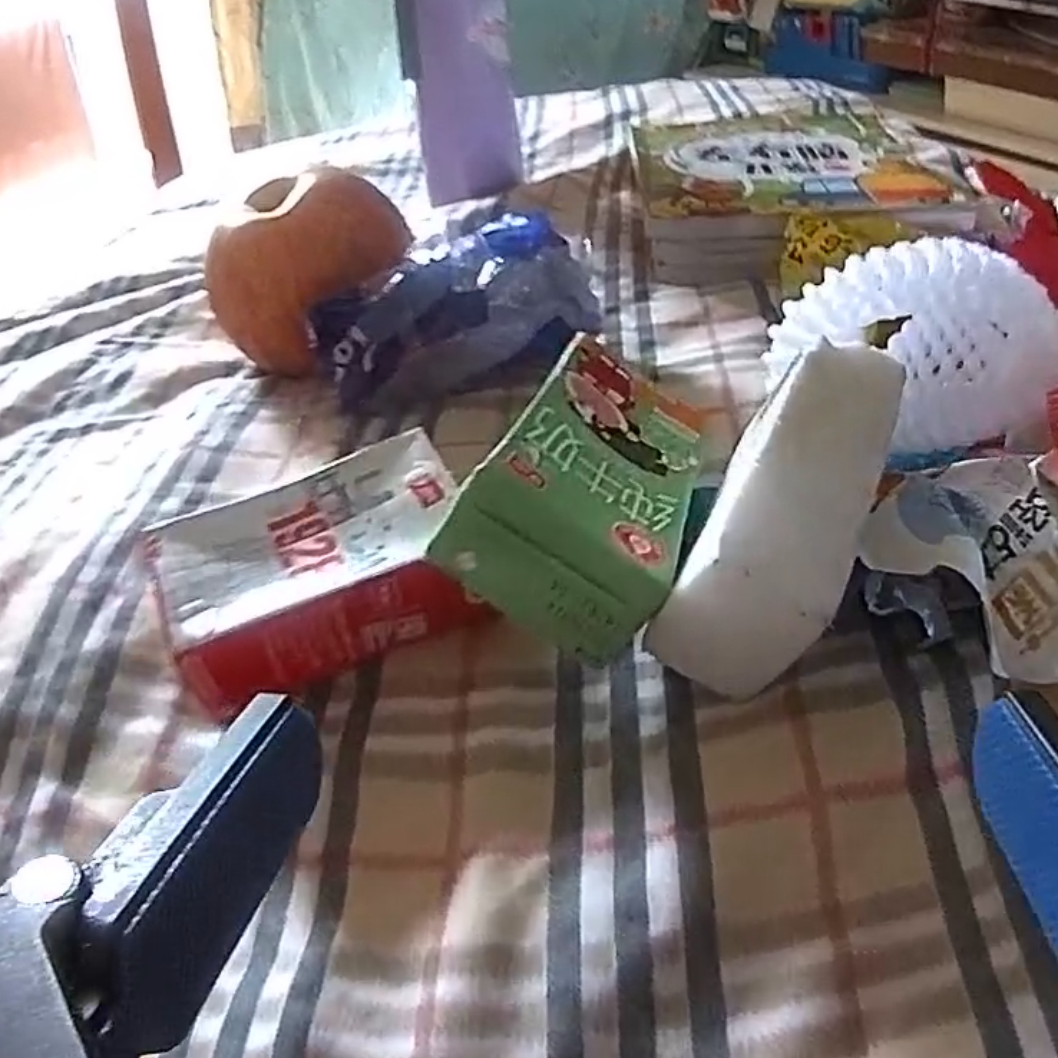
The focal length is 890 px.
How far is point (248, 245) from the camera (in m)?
0.316
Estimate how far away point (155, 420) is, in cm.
31.4
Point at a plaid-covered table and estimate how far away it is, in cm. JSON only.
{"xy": [627, 949], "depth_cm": 14.6}
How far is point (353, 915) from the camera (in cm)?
15.6
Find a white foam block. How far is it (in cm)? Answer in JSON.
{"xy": [784, 519], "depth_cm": 17.5}
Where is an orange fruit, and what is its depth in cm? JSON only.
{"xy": [297, 275], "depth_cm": 31.6}
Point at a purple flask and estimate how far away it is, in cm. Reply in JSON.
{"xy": [462, 46], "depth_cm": 45.4}
